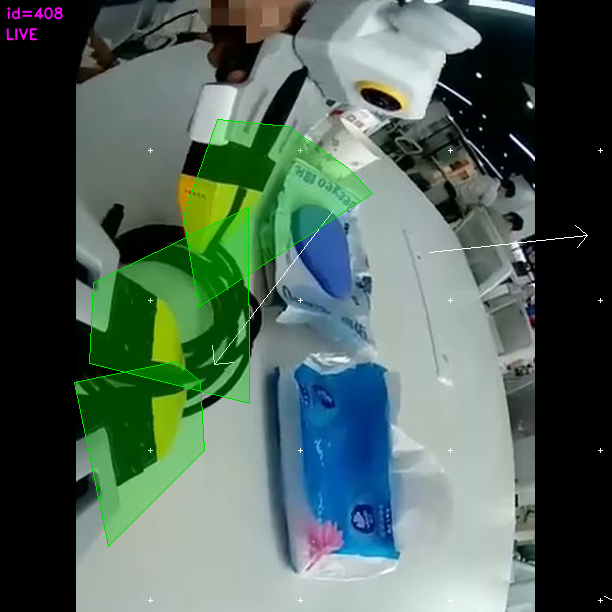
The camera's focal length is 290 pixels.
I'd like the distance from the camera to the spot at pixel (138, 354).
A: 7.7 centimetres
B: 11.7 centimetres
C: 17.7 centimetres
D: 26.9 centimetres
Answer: A: 7.7 centimetres
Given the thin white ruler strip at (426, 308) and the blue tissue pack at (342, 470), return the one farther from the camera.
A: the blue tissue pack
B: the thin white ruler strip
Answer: B: the thin white ruler strip
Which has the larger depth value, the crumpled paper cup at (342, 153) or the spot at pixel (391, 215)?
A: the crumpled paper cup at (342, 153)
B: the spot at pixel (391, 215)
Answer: B: the spot at pixel (391, 215)
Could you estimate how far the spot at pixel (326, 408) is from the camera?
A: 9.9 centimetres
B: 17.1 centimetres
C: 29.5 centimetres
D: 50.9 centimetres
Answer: B: 17.1 centimetres
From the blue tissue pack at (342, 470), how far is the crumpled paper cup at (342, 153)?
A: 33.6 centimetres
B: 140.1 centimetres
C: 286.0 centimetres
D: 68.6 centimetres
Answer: A: 33.6 centimetres
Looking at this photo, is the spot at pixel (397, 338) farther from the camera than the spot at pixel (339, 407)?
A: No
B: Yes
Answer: B: Yes
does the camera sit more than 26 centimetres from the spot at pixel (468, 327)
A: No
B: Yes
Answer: B: Yes
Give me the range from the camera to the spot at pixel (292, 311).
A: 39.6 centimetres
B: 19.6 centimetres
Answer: B: 19.6 centimetres
